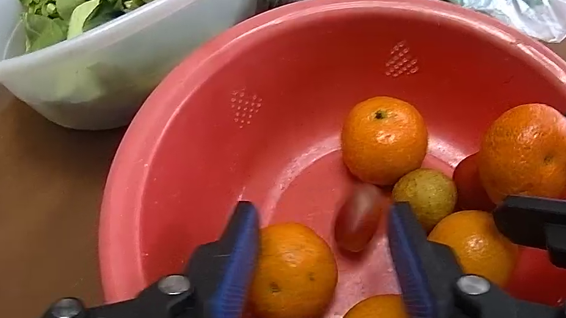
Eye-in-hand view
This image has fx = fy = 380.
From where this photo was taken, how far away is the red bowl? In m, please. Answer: 0.164 metres.
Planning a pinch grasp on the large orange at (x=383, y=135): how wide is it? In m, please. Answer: 0.038 metres.
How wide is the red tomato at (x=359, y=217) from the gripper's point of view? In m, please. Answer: 0.017 metres.
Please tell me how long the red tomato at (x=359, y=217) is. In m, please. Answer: 0.028 metres.
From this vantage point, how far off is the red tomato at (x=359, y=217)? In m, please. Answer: 0.144 metres.
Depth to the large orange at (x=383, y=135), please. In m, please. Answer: 0.154 metres.
